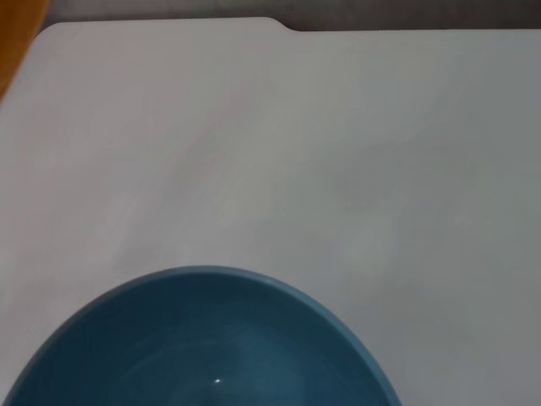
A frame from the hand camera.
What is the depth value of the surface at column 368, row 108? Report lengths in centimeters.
~39.8 cm
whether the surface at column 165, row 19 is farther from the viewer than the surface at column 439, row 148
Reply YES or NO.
YES
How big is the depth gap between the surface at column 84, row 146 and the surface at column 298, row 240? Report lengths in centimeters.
~11.8 cm
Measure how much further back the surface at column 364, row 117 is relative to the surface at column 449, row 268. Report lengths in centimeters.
~8.2 cm
